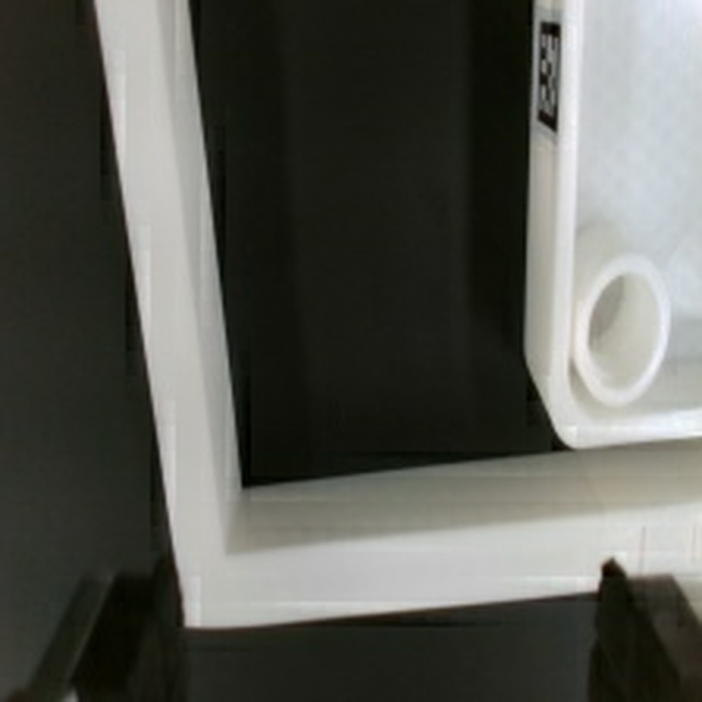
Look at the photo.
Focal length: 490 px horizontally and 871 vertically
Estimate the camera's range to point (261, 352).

It's 21.5 cm away.

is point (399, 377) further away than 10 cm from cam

Yes.

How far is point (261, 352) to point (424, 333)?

Just about 7.1 cm.

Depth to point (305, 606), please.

Roughly 20.6 cm.

